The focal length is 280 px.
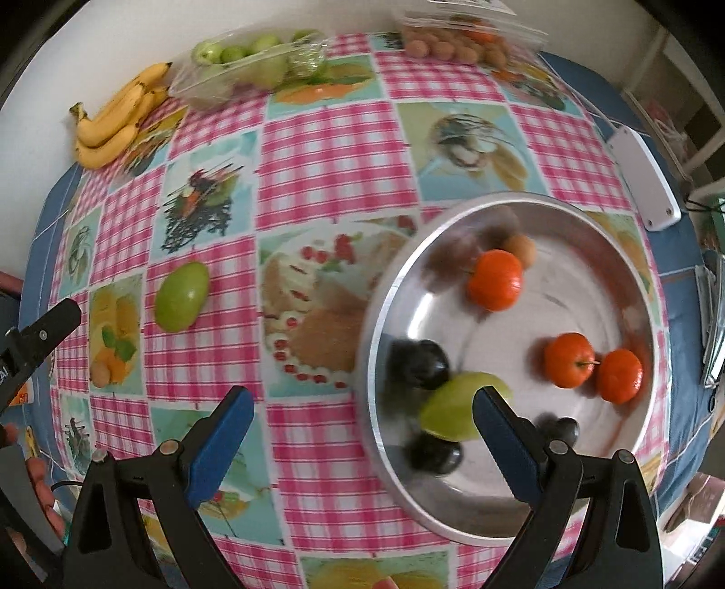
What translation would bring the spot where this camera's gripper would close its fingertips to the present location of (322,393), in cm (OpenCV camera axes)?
(-2.6, 1.6, 4.3)

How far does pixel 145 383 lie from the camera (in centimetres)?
18.4

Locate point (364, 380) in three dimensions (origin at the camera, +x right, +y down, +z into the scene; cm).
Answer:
(0.2, 3.5, 13.9)

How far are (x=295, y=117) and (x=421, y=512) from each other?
0.322 metres

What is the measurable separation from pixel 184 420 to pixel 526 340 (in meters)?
0.261

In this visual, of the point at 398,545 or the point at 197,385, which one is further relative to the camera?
the point at 197,385

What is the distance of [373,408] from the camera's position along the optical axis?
137 millimetres

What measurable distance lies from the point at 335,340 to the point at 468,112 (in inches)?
9.27

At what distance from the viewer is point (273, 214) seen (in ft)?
0.640

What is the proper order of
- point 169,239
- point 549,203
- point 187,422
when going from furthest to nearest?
point 169,239 > point 187,422 > point 549,203

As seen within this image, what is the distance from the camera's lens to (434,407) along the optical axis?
13.7 centimetres

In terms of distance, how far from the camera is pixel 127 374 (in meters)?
0.188

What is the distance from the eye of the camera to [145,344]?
190mm

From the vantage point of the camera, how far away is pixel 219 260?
0.634 feet

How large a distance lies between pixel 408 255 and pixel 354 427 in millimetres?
110

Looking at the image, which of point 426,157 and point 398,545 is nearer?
point 398,545

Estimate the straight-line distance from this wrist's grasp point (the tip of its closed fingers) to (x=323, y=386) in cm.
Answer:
5.2

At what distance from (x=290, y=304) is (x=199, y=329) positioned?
0.078m

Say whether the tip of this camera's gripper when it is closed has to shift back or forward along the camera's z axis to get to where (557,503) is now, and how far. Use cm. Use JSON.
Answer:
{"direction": "back", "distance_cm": 8.7}

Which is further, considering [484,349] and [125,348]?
[125,348]

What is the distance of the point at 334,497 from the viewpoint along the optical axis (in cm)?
15.8

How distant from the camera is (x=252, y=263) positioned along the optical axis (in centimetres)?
19.0

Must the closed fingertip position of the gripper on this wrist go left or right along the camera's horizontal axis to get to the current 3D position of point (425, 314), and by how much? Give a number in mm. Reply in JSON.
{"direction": "right", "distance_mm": 39}

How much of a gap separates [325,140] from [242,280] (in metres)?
0.134

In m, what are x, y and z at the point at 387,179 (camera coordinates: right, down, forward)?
(0.020, -0.099, 0.191)

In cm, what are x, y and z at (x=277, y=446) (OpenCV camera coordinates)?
(-5.7, 9.3, 16.8)

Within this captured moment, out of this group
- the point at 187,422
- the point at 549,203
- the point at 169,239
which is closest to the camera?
the point at 549,203
